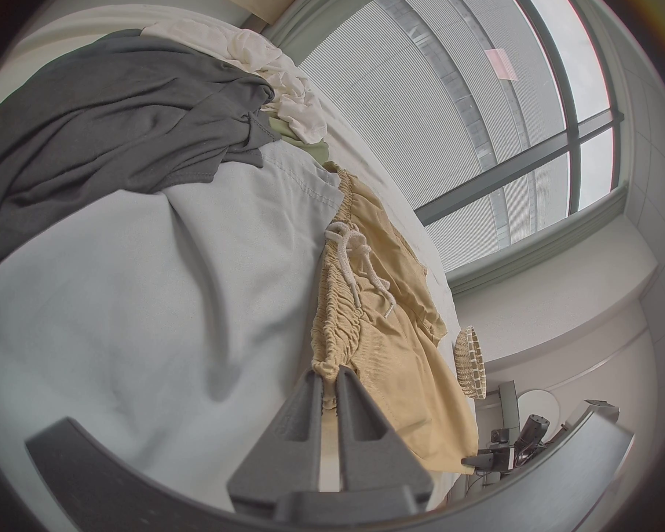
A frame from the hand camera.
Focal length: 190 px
The point at (394, 149) farther than the point at (237, 362) by? [mm] A rough figure will do. Answer in a sentence.

Relative to the point at (237, 362), the point at (394, 149) is further back by 1003 mm.

does the point at (257, 325) sit further than 160 mm away from the lens

No.

What's the depth of the point at (254, 222) in this frame? [mm] A rough figure will do. Answer in a sentence.

The camera is separated from the point at (254, 222) by 115 mm.

The point at (484, 334) and the point at (303, 158): which one is nearer to the camera? Answer in a sentence.

Of the point at (484, 334) and the point at (303, 158), the camera is closer to the point at (303, 158).

camera to the point at (298, 168) distance pls
[mm] A rough figure will do. Answer in a sentence.

Along the camera's viewing axis, the point at (298, 168) is 178 mm out.

Distance of the point at (394, 149) relative to the point at (484, 334)? [mm] A rough figure will do. Answer in a sentence.

The distance separating the point at (484, 334) and the point at (394, 149) is roughly 1817 mm.

